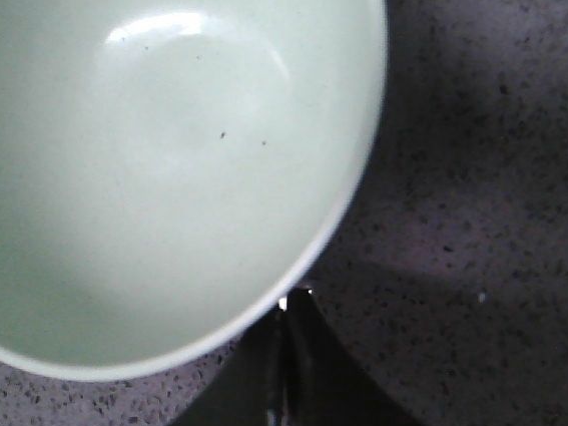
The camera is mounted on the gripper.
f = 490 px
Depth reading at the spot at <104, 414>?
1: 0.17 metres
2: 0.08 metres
1
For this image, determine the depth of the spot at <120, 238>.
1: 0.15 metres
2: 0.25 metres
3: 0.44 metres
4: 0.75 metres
1
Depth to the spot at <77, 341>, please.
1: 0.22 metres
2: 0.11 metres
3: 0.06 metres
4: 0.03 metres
2
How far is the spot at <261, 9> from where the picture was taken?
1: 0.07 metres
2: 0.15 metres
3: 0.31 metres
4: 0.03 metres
2
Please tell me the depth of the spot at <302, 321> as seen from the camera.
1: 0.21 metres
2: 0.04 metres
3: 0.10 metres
3
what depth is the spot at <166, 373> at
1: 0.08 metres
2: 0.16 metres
2
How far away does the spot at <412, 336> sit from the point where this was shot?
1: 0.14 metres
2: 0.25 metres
1
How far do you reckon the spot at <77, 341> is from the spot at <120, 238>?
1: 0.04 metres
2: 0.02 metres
1
